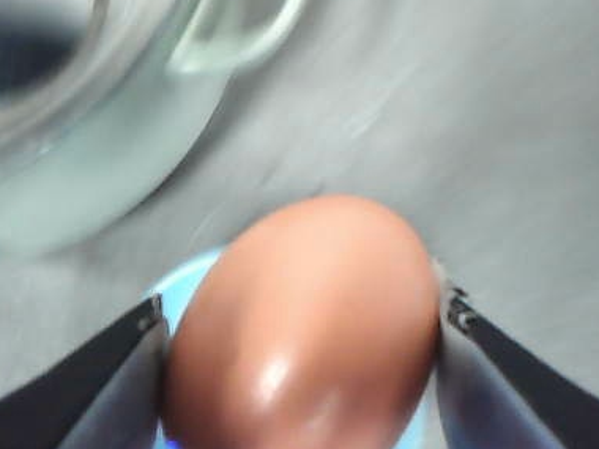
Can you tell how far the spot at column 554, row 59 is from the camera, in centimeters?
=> 35.3cm
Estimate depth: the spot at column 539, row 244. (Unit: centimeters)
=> 34.3cm
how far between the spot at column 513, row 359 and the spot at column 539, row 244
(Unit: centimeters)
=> 25.1cm
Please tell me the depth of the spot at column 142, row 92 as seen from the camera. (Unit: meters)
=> 0.219m
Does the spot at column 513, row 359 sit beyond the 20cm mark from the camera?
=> No
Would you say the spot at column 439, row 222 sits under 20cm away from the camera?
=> No
